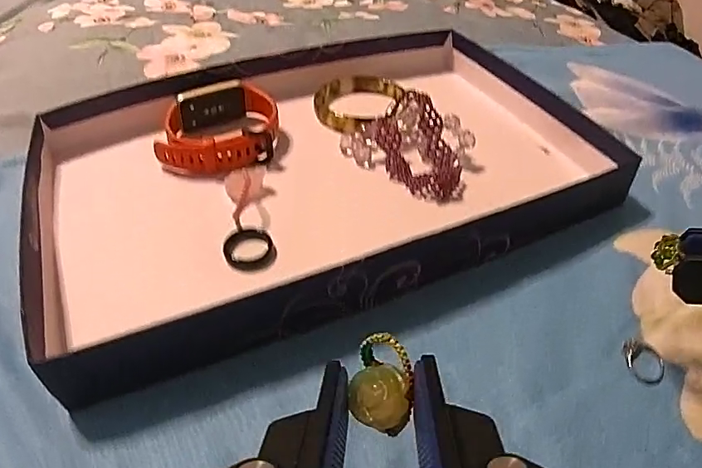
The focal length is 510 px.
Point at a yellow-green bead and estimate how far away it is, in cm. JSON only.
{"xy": [378, 391], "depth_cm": 12.0}
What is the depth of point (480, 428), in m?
0.096
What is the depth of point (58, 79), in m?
0.431
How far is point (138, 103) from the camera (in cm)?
27.7
